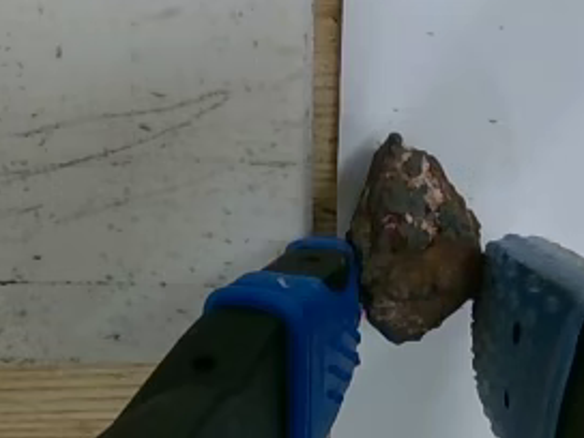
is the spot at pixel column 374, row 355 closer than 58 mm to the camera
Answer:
no
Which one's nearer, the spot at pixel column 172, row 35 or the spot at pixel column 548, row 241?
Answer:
The spot at pixel column 172, row 35, I think.
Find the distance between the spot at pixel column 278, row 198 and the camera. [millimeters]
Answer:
Looks like 107 mm.
